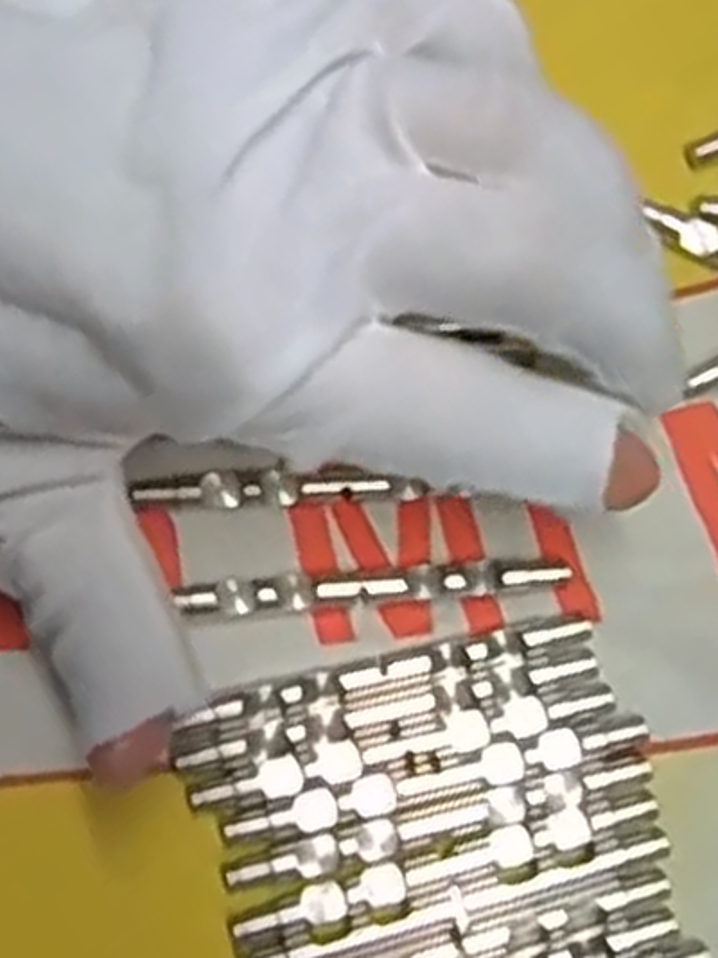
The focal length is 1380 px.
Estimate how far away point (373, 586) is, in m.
0.22
